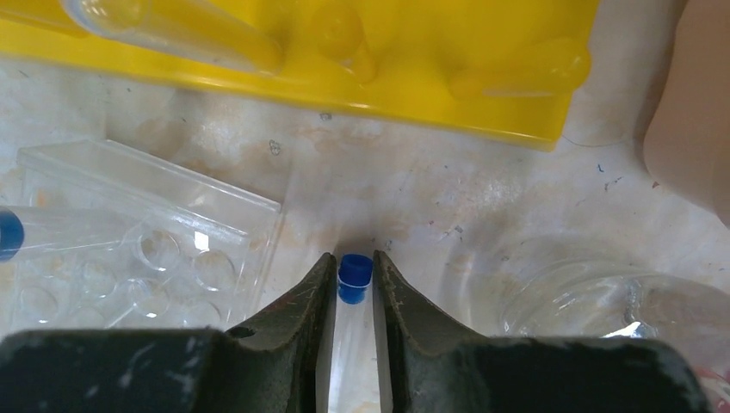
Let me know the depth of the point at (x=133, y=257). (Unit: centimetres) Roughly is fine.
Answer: 16 cm.
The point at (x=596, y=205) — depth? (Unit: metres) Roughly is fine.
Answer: 0.14 m.
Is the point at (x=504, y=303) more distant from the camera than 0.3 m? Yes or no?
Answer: No.
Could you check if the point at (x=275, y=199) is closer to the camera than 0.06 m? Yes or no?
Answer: No.
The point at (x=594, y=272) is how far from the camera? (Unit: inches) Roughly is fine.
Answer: 6 in.
